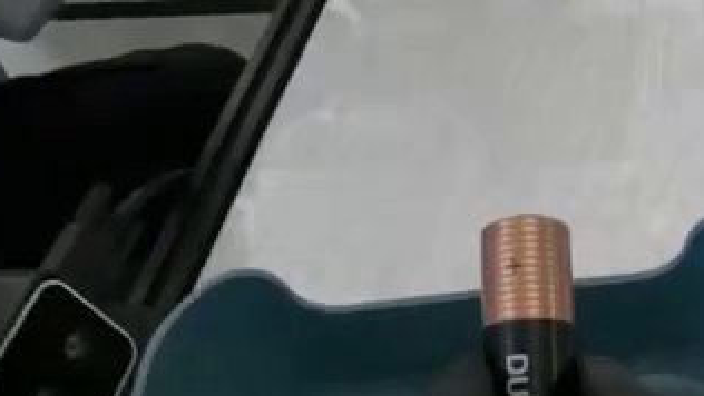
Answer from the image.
A straight line from the single battery @ column 522, row 388 to the surface at column 480, row 167 would be 0.177 m long.
The distance from the camera to the single battery @ column 522, row 388 is 0.092 m.
Measured from the camera, the surface at column 353, row 339 is 0.196 m away.
The surface at column 665, row 225 and the surface at column 353, row 339 sit about 0.108 m from each other.
The photo places the surface at column 370, row 76 at a depth of 0.317 m.
